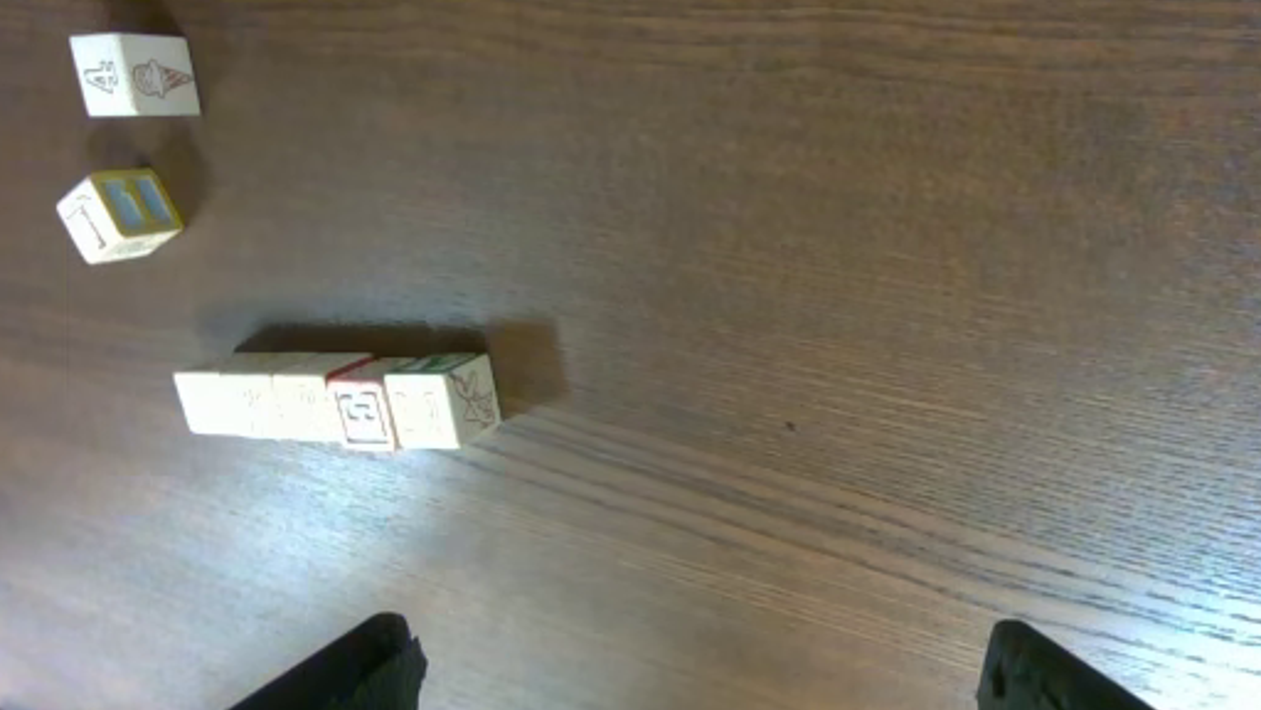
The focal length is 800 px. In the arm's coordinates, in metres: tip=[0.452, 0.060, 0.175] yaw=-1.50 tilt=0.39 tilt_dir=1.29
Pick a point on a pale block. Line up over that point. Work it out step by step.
Pale block: at (136, 67)
Where the gripper would land: (898, 320)
Error right in the image ~ -0.296 m
Error up in the image ~ 0.081 m
Image right, in the arm's axes = (cos(yaw), sin(yaw)) = (cos(-1.50), sin(-1.50)) = (0.071, -0.997)
Image up, in the arm's axes = (-sin(yaw), cos(yaw)) = (0.997, 0.071)
Move = error right * image right + error up * image up = -0.296 * (0.071, -0.997) + 0.081 * (0.997, 0.071) = (0.060, 0.301) m
Target = tip + move = (0.452, 0.060) + (0.060, 0.301) = (0.512, 0.361) m
Distance to move = sqrt(0.060**2 + 0.301**2) = 0.307 m
Lined up to begin with (within 0.02 m)? 0.307 >= 0.02, so no
